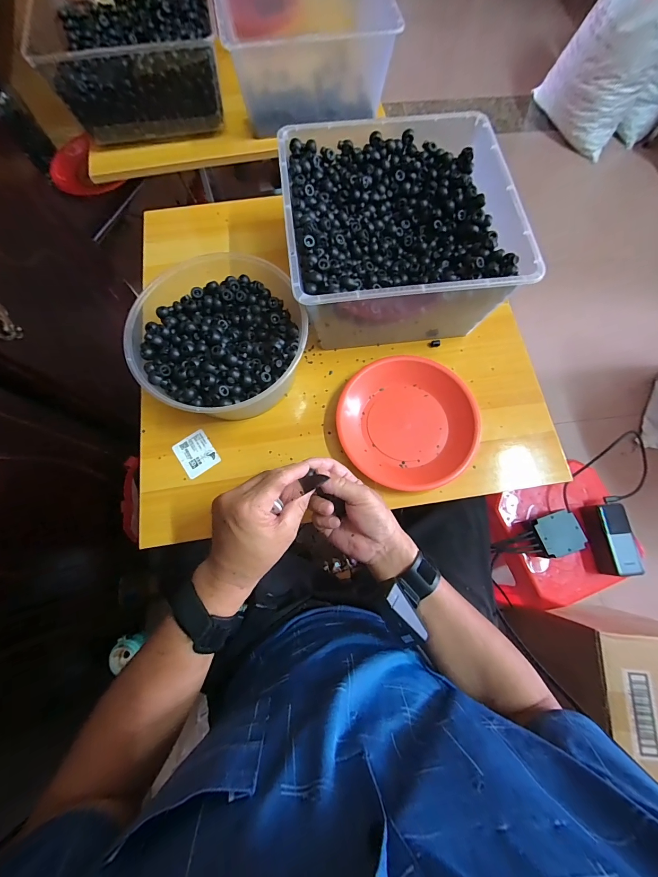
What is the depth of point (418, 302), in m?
0.415
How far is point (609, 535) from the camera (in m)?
0.615
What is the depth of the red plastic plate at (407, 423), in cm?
48.5
